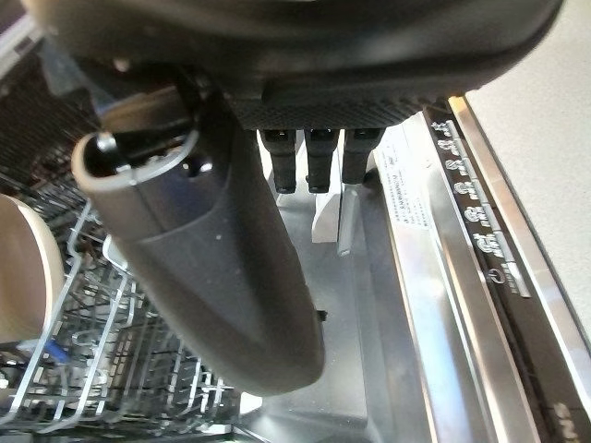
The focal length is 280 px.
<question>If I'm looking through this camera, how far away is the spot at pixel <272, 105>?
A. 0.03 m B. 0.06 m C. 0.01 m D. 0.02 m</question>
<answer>B. 0.06 m</answer>
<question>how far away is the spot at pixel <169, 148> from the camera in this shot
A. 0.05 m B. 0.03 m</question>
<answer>A. 0.05 m</answer>
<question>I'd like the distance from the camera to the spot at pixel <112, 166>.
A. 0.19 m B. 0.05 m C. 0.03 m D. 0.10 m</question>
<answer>B. 0.05 m</answer>
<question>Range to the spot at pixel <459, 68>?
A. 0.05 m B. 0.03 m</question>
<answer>A. 0.05 m</answer>
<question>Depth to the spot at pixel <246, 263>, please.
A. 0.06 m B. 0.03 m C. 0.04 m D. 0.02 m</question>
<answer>A. 0.06 m</answer>
